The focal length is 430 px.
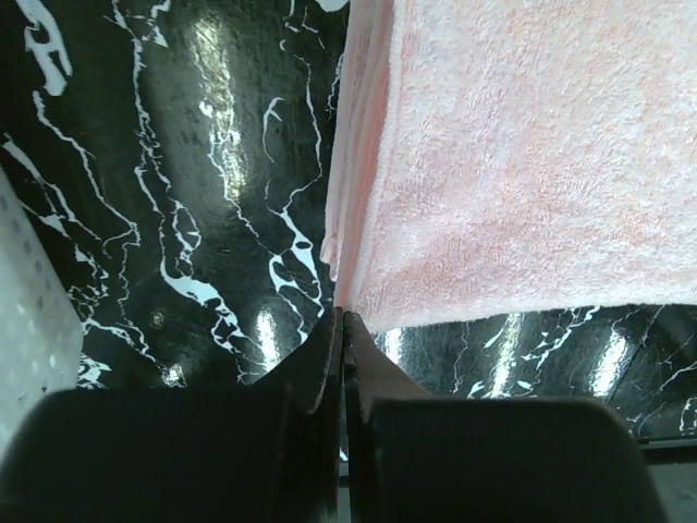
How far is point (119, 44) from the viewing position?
0.512ft

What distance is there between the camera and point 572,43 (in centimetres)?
15.9

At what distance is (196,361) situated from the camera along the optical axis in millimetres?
255

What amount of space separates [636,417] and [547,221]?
228 millimetres

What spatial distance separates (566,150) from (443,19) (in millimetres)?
76

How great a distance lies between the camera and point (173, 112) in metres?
0.172

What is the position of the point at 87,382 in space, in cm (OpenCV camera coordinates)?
(-16.3, 7.3, 26.0)

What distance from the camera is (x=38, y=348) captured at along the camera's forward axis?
18.3cm

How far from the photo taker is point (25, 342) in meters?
0.176

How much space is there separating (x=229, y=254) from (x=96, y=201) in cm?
6.3

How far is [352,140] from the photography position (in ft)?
0.568

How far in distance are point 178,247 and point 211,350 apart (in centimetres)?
7.2

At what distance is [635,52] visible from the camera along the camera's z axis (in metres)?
0.162

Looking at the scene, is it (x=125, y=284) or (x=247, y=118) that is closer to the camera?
(x=247, y=118)

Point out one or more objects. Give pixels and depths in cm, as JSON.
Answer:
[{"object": "pink towel", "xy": [523, 163], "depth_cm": 17.9}]

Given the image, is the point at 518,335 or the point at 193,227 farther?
the point at 518,335

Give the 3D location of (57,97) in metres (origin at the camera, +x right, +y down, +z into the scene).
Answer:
(-0.115, -0.066, 0.165)

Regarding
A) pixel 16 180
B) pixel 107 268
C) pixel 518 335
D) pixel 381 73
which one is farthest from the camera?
pixel 518 335
